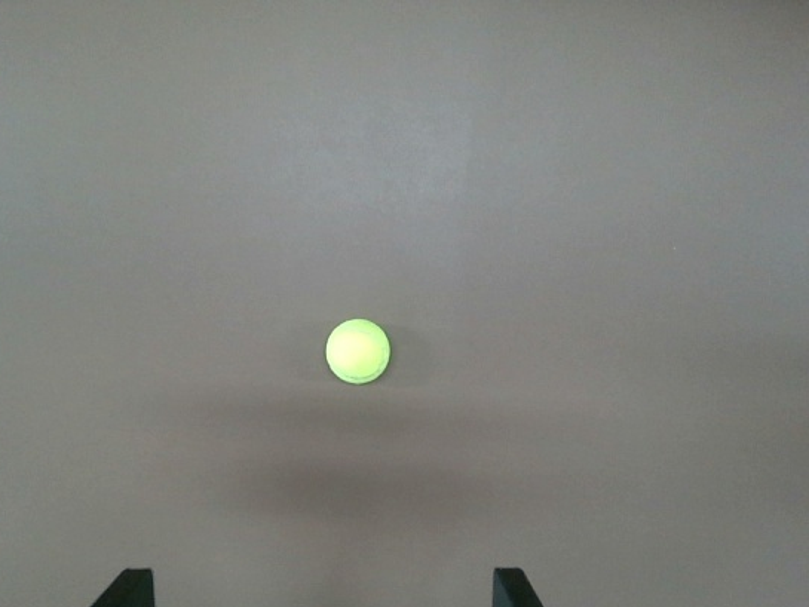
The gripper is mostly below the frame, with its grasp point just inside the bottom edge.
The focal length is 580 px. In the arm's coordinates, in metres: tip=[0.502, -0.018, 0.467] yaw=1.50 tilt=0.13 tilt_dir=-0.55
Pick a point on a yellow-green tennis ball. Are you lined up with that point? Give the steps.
Yellow-green tennis ball: at (359, 348)
Going straight down, the gripper lands at: (377, 339)
Gap right in the image ≈ -0.017 m
Gap up in the image ≈ -0.007 m
Image right, in the arm's axes = (cos(yaw), sin(yaw)) = (cos(1.50), sin(1.50)) = (0.071, 0.997)
Image up, in the arm's axes = (-sin(yaw), cos(yaw)) = (-0.997, 0.071)
Move = gap right × image right + gap up × image up = -0.017 × (0.071, 0.997) + (-0.007) × (-0.997, 0.071) = (0.006, -0.017) m
Goal = tip + move = (0.502, -0.018) + (0.006, -0.017) = (0.508, -0.035) m
Distance to move = √(0.006² + (-0.017)²) = 0.018 m
Lined up (within 0.02 m)? 0.018 < 0.02, so yes
